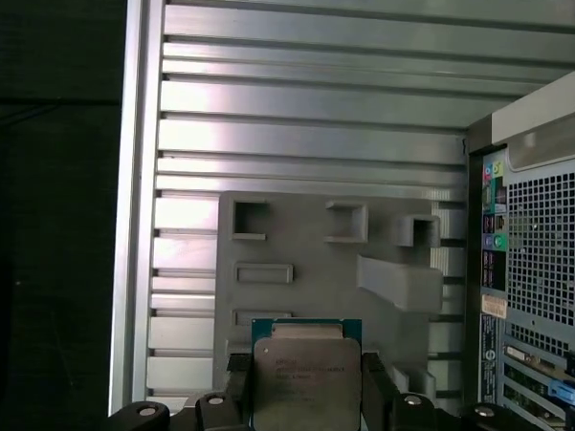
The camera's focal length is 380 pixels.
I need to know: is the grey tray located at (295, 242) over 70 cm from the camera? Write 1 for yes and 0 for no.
0

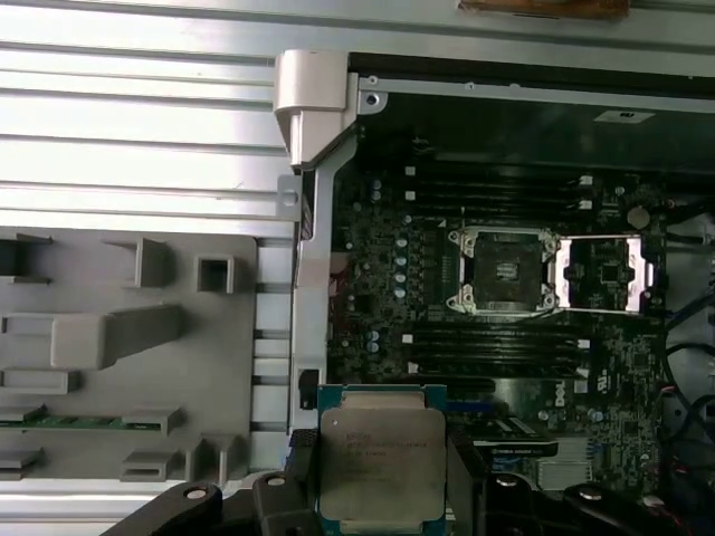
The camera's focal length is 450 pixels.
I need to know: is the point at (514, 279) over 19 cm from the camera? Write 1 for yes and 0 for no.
1

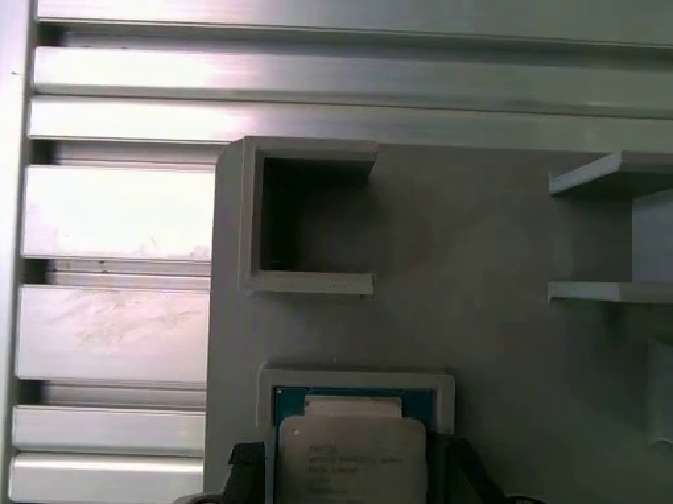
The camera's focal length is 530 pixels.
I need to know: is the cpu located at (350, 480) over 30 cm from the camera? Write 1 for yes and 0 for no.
0

